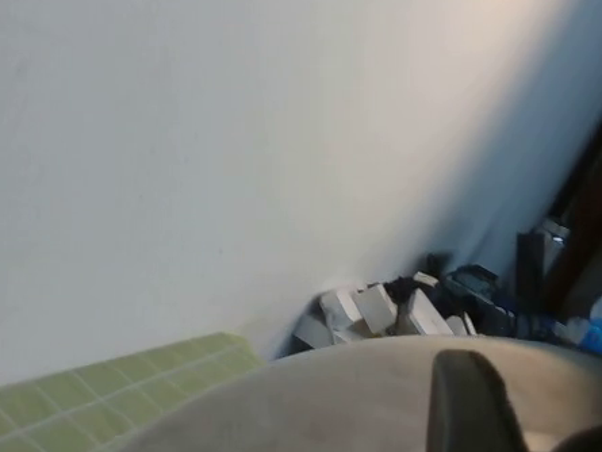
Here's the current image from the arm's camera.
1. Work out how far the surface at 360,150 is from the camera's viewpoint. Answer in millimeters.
888 mm or so.
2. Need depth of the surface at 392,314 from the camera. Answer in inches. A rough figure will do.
Somewhere near 42 in.
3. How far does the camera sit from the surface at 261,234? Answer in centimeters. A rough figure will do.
Around 81 cm.
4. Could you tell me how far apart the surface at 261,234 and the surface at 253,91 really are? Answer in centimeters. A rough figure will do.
Estimated: 19 cm.
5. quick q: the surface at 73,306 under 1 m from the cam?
Yes
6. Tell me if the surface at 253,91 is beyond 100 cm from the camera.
No
